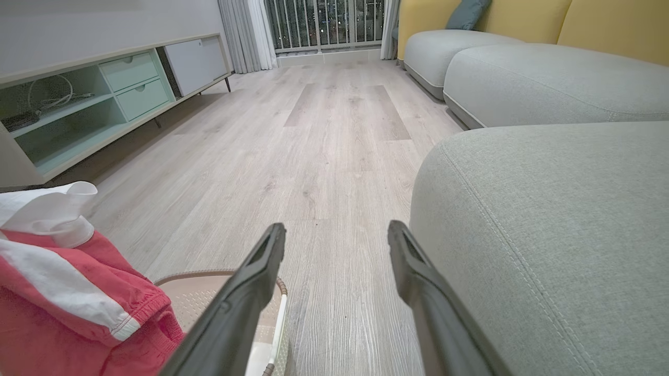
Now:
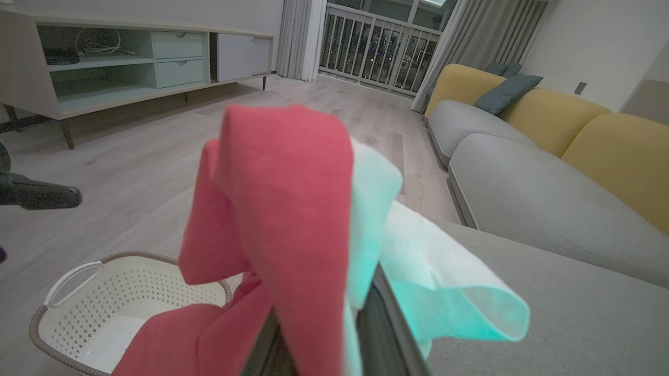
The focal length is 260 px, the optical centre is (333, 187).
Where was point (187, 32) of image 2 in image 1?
[133, 54]
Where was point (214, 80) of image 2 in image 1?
[179, 96]
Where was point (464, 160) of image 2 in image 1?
[459, 81]
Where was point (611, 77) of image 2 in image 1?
out of view
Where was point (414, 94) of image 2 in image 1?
[379, 42]
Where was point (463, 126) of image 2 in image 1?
[444, 49]
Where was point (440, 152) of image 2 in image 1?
[429, 86]
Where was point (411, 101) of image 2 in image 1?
[378, 51]
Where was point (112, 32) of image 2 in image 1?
[58, 81]
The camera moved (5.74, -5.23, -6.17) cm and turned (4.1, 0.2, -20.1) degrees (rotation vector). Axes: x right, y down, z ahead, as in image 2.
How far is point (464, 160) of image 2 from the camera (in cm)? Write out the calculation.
In image 1: (459, 81)
Lens distortion: small
Corrected for the turn = (459, 81) rotated by (-4.1, -0.2, 20.1) degrees = (480, 150)
Parallax in x = 480 - 464 = 16 px
Pixels from centre = 480 - 333 = 147 px
Depth = (focal length · move right - pixels from centre · move ahead) / parallax = (260 · 5.74 - 147 · (-6.17)) / 16 = (1492.4 - (-906.99)) / 16 = 2399.39 / 16 = 150.0 cm
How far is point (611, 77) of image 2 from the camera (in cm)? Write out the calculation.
In image 1: out of view, so can't triangulate
Depth ≈ 179.0 cm
